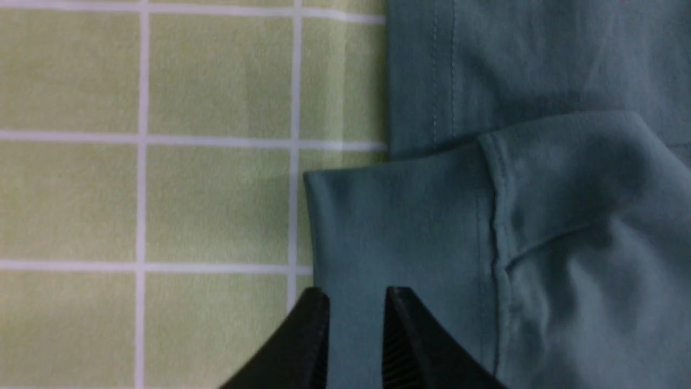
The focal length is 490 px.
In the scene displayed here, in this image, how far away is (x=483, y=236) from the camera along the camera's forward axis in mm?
160

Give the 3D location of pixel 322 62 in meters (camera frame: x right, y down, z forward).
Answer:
(-0.009, -0.046, 0.163)

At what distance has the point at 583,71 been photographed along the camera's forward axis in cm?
16.6

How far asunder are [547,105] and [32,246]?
0.578 ft

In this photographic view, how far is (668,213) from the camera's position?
0.157 metres

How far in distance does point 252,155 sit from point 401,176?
0.050 meters

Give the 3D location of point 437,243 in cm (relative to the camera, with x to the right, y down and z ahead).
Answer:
(2.9, 1.4, 16.0)

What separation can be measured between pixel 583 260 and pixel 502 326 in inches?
1.33

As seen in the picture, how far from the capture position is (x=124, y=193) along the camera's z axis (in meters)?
0.160

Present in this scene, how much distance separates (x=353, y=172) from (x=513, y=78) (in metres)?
0.063

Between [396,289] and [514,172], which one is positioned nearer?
[396,289]

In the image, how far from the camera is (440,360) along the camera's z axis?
0.270ft

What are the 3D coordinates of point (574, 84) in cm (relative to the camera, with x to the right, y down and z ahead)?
(7.6, -3.9, 16.5)

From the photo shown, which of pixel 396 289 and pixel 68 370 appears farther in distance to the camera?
pixel 68 370

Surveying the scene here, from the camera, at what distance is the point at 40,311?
160mm

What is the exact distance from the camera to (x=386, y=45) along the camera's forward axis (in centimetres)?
16.4

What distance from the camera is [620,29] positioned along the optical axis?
0.167 m

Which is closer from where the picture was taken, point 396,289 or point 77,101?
point 396,289

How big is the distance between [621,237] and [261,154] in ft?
0.395

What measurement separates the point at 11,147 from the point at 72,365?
2.91 inches

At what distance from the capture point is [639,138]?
154 mm
